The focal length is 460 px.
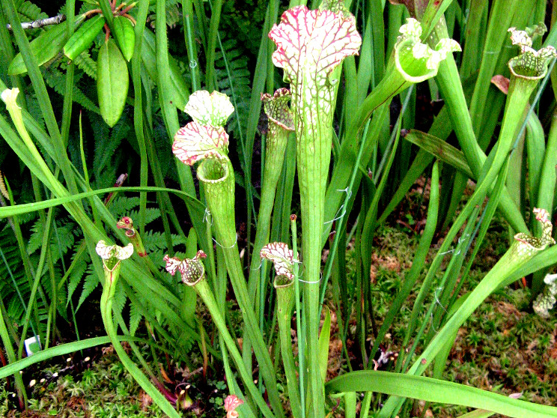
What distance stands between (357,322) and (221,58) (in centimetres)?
89

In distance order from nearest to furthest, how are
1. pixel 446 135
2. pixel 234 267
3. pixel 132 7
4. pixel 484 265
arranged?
pixel 234 267 → pixel 132 7 → pixel 446 135 → pixel 484 265

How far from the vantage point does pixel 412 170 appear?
43.4 inches

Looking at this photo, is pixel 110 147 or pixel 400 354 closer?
pixel 400 354

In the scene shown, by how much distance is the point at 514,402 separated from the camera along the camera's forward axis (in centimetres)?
52

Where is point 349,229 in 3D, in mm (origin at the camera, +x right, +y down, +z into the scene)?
(228, 65, 1470)

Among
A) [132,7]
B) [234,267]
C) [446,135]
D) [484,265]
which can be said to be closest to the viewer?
[234,267]

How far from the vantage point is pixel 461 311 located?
2.19 feet

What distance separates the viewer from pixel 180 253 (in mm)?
1147

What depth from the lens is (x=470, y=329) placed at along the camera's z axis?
1.19m

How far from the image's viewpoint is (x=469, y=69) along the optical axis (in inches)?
44.4

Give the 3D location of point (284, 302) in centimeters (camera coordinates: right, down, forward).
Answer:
(1, 13, 67)

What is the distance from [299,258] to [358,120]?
15.0 inches

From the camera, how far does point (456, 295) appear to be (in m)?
0.83

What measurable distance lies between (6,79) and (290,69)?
980mm

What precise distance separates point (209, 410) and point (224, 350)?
13.7 inches

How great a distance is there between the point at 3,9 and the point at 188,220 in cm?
82

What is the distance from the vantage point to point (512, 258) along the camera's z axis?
64cm

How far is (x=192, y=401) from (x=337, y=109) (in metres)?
0.83

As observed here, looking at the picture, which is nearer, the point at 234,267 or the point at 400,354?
the point at 234,267

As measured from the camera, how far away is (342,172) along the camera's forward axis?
68 centimetres

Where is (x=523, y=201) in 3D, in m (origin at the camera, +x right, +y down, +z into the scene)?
(0.63, -0.02, 1.18)
